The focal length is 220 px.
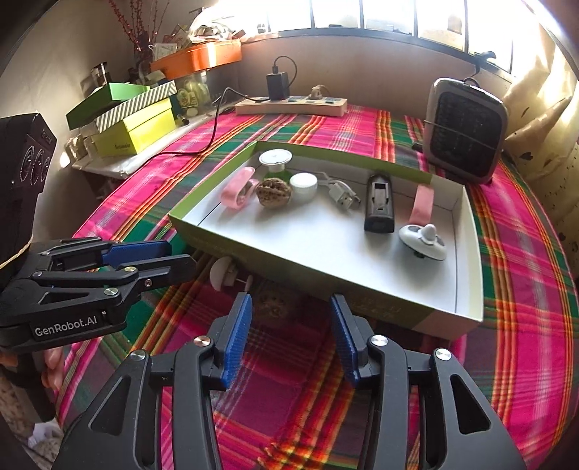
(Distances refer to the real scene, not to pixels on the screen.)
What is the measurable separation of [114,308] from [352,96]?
64.7 cm

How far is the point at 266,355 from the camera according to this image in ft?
0.418

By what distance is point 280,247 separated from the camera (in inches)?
7.12

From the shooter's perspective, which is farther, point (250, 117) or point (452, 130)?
point (250, 117)

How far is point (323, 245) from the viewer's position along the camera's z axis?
0.179m

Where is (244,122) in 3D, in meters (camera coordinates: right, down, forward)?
(-0.092, -0.253, 0.414)

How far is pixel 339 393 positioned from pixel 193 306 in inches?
4.70

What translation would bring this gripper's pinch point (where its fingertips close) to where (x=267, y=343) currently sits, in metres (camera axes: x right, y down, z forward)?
(-0.014, 0.028, 0.004)

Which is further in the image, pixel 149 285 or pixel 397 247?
pixel 397 247

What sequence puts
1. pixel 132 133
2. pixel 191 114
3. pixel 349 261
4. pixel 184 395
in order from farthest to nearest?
pixel 191 114 > pixel 132 133 > pixel 349 261 > pixel 184 395

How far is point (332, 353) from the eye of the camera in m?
0.124

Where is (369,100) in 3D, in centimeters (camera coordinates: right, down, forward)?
(21.8, -37.9, 47.7)

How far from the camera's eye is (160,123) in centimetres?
42.9

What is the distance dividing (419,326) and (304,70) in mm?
656

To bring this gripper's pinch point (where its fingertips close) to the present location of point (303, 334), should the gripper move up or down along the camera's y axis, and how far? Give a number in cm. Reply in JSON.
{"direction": "down", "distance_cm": 2.3}

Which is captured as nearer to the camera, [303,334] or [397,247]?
[303,334]

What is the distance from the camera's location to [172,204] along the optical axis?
0.797ft

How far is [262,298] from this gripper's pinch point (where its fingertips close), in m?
0.017

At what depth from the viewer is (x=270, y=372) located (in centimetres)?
12.0

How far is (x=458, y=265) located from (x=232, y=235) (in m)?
0.200

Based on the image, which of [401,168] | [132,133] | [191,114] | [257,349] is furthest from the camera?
[191,114]

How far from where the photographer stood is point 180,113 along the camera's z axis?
1.808 ft

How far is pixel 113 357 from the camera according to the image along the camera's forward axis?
12.3cm

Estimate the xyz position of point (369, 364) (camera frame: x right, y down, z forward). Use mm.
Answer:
(30, 45, 69)

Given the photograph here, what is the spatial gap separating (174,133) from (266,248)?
461mm

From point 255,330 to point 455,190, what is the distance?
222 mm

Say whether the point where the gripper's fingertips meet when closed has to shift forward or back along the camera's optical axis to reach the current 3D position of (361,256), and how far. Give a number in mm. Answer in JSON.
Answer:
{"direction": "forward", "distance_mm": 39}
